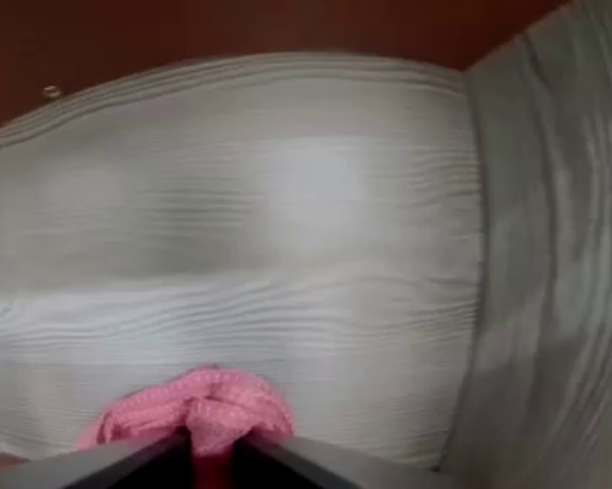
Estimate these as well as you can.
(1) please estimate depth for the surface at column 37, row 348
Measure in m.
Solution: about 0.076 meters
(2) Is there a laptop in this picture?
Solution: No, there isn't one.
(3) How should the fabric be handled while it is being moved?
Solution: Keep a steady grip on the bunched part and move slowly so that loose folds don't slip out or snag.
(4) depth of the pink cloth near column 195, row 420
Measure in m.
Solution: about 0.078 meters
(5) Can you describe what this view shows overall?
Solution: A gripper at the bottom edge is holding a bunched piece of pink fabric. Behind it is a pale grey-white surface with wavy wood-grain-like lines, and a similar grey surface runs down the right side. A dark reddish-brown area fills the top, and the picture is somewhat blurry.
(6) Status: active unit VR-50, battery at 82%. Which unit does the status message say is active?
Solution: The active unit is VR-50.
